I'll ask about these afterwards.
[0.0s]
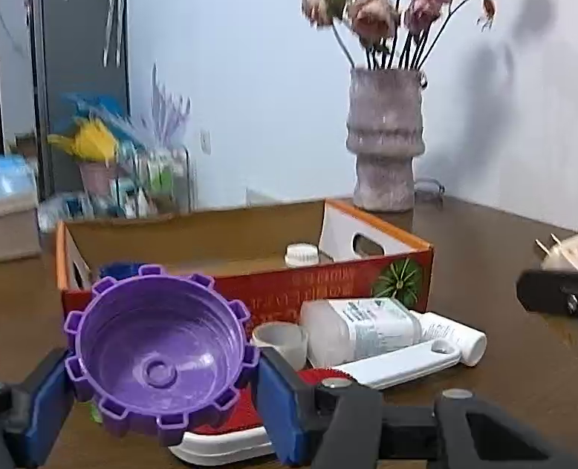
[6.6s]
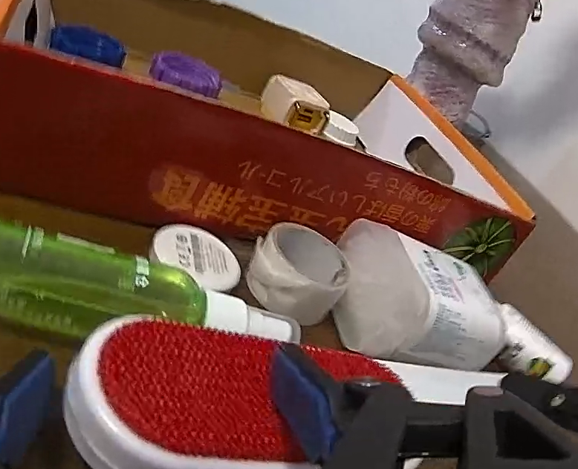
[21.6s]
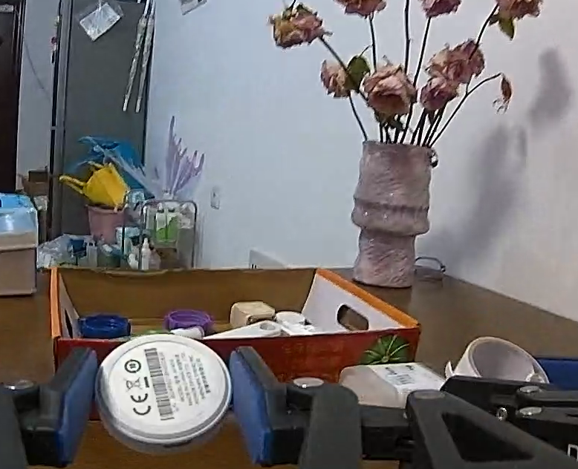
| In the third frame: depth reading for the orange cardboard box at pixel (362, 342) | 47 cm |
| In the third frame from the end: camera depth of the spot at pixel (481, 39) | 93 cm |
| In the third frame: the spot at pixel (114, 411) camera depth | 12 cm |
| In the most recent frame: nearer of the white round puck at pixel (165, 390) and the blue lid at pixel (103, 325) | The white round puck |
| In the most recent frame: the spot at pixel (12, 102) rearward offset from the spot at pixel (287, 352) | 384 cm |
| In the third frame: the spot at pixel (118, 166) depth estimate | 277 cm |
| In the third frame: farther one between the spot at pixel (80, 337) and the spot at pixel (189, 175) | The spot at pixel (189, 175) |
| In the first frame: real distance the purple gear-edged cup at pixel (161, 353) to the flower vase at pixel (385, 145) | 78 cm |
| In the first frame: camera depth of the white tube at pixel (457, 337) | 43 cm |
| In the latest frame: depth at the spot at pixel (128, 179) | 275 cm |
